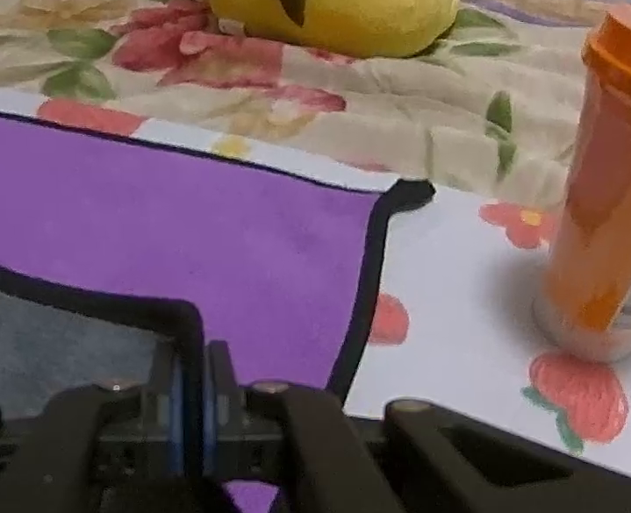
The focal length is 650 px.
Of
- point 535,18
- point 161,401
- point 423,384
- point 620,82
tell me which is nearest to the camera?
point 161,401

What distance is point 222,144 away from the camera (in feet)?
1.255

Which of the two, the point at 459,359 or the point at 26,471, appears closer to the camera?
the point at 26,471

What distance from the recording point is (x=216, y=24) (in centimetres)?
61.4

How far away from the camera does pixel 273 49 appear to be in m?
0.548

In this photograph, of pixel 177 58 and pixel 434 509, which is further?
pixel 177 58

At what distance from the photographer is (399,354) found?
0.867 feet

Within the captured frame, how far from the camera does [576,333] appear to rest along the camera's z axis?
26.8cm

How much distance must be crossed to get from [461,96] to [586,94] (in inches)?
11.47

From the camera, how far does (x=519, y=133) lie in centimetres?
48.5

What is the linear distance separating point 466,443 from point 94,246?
23.6 cm

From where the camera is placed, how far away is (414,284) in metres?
0.301

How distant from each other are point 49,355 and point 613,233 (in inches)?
8.10

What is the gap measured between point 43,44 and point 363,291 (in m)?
0.435

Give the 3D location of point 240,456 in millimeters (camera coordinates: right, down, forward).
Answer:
(-10, 30, 93)

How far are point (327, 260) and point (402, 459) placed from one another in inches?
8.52

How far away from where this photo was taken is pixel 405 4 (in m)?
0.548

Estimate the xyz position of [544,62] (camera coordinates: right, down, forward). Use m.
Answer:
(0.238, -0.188, 0.609)

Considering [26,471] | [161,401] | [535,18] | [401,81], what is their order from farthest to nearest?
1. [535,18]
2. [401,81]
3. [161,401]
4. [26,471]

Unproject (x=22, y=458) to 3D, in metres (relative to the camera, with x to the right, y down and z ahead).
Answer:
(-0.034, 0.025, 0.070)

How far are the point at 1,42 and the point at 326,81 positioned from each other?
0.319 m

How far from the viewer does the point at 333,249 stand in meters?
0.306

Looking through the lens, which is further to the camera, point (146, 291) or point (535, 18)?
point (535, 18)
